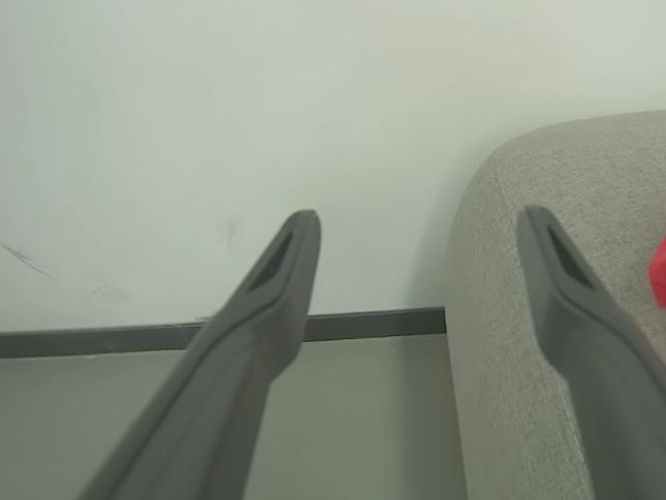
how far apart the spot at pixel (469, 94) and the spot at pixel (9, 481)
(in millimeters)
Around 651 mm
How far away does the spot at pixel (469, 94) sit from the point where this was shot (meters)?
Around 0.437 m
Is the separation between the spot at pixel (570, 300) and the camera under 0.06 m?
Nope
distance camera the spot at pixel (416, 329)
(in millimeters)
Around 663 mm
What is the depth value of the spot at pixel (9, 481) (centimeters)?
Around 61.6 cm
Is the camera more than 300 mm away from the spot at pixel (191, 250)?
Yep
